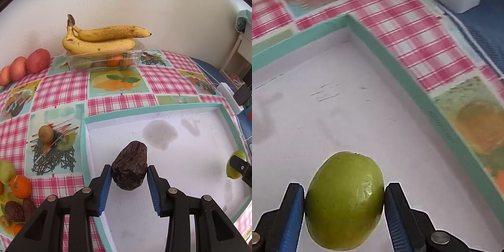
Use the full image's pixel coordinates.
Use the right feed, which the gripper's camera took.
**Question:** what depth is the green fruit at pixel [345, 201] at
**Answer:** Roughly 10.4 centimeters from the viewpoint.

**Question:** What's the green fruit at pixel [345, 201]'s width?
**Answer:** That'd be about 3.5 centimeters.

